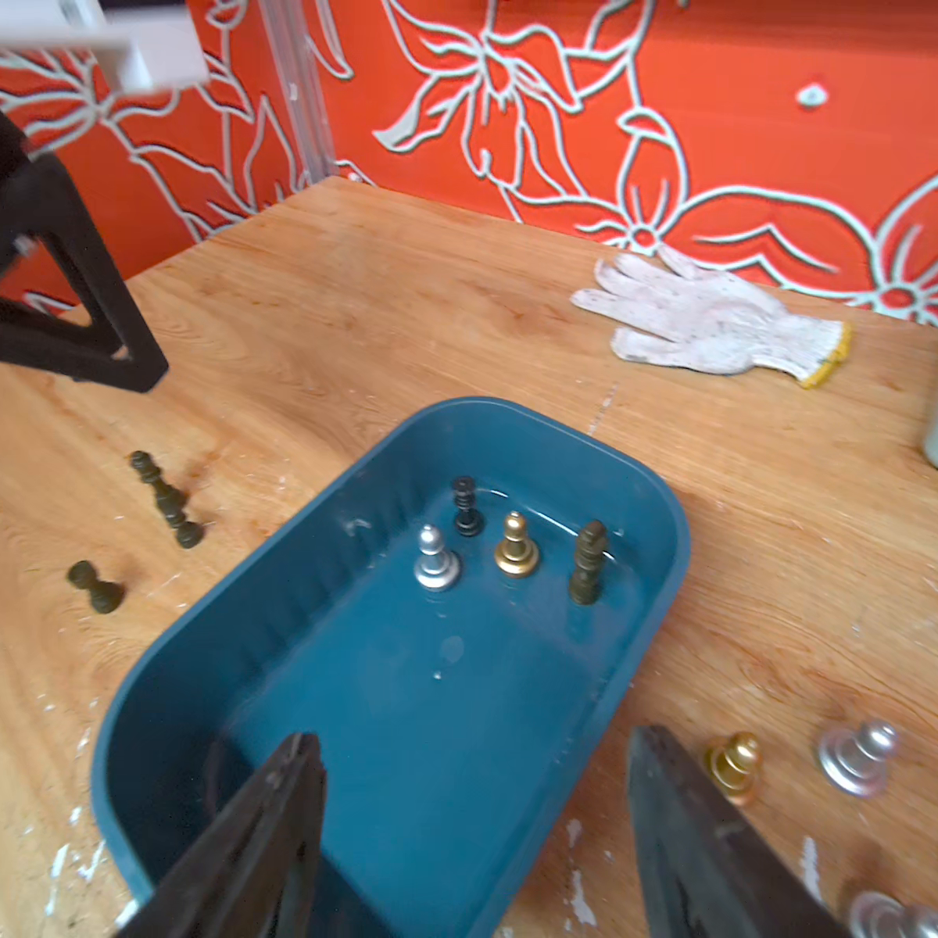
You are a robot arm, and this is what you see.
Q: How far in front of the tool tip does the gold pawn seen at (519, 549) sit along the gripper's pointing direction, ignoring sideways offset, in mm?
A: 183mm.
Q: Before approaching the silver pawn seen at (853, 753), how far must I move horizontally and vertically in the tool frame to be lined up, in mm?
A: 155mm to the right / 112mm down.
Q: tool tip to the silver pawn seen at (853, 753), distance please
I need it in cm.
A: 20.8cm.
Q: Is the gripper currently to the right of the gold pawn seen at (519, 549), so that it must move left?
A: No.
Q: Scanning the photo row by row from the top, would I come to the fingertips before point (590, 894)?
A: Yes.
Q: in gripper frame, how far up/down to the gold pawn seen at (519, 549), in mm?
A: 89mm down.
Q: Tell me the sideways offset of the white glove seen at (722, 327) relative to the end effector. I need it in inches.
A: 7.8in to the right.
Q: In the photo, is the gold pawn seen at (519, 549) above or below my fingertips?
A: Above.
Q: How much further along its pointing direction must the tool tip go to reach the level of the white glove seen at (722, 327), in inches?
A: 14.5in.
